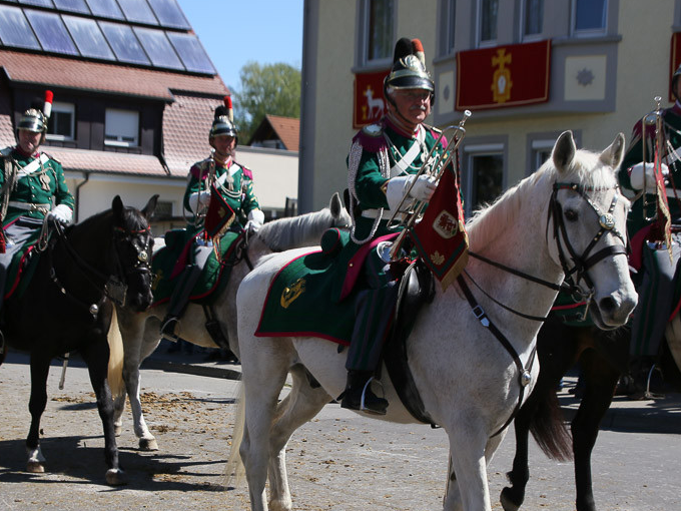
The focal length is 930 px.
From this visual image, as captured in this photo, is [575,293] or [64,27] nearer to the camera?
[575,293]

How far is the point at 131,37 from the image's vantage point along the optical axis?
1280 inches

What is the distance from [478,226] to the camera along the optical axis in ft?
15.4

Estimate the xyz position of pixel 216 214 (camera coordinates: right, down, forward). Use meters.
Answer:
(-1.12, -0.37, 8.41)

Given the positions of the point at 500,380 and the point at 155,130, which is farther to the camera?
the point at 155,130

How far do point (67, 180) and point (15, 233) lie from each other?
2059 cm

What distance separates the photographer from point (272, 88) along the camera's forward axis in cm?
7888

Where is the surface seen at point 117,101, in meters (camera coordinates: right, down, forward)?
(-7.52, -5.18, 31.12)

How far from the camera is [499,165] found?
57.5 ft

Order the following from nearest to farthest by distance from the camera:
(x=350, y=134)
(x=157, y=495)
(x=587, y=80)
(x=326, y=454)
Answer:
(x=157, y=495) → (x=326, y=454) → (x=587, y=80) → (x=350, y=134)

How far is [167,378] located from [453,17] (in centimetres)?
931

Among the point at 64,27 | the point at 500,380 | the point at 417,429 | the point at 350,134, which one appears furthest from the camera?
the point at 64,27

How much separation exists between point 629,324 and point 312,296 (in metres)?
2.08

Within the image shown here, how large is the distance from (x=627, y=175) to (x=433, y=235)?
7.96 feet

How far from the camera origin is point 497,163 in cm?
1758

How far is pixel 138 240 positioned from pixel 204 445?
2.38 meters

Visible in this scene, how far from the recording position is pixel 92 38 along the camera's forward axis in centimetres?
3131

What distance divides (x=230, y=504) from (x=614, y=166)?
12.2ft

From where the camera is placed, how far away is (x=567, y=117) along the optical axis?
16.4m

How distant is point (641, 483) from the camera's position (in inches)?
292

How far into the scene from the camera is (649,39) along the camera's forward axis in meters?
15.4

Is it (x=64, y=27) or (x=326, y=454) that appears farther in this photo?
(x=64, y=27)

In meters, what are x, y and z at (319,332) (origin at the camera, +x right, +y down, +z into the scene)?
(-0.11, 0.41, 4.96)
